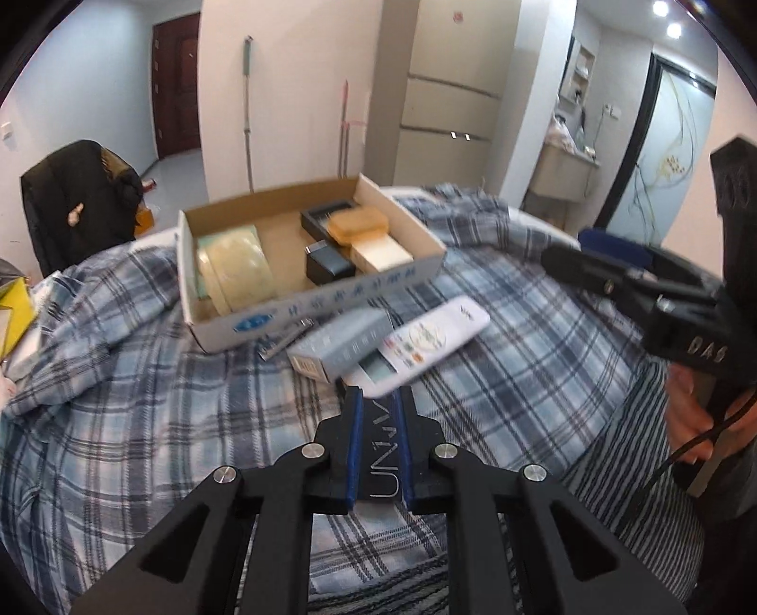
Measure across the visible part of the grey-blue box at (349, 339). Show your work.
True size ~ 7.5 cm
Endpoints: (298, 372), (389, 314)
Size in pixels = sqrt((389 - 298)**2 + (372 - 314)**2) = 108 px
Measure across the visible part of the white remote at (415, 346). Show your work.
True size ~ 4.0 cm
Endpoints: (401, 326), (430, 368)
Size in pixels = sqrt((430 - 401)**2 + (368 - 326)**2) = 51 px
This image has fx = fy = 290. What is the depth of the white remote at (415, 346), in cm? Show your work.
Distance = focal length * true size / size in pixels = 290 * 4.0 / 51 = 22.7 cm
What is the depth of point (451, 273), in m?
0.316
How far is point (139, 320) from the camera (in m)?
0.203
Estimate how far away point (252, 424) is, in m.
0.174
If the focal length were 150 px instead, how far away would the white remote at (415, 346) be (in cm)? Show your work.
Distance = focal length * true size / size in pixels = 150 * 4.0 / 51 = 11.8 cm
